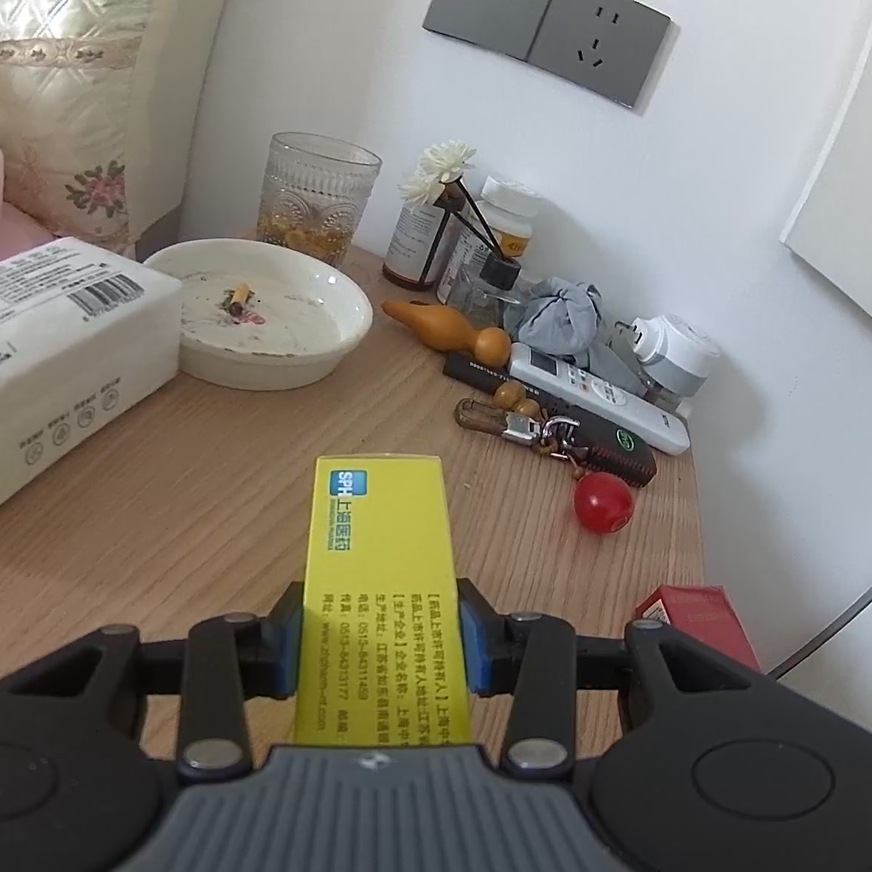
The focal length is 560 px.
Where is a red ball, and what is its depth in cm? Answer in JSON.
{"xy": [601, 496], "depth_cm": 25.8}
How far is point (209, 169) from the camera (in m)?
0.466
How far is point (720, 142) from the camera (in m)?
0.295
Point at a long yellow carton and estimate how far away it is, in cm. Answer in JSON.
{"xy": [382, 678], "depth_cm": 10.5}
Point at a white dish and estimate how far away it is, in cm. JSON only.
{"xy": [307, 315], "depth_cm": 31.7}
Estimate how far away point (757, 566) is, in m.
0.458
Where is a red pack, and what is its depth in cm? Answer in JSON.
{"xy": [701, 611], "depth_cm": 21.8}
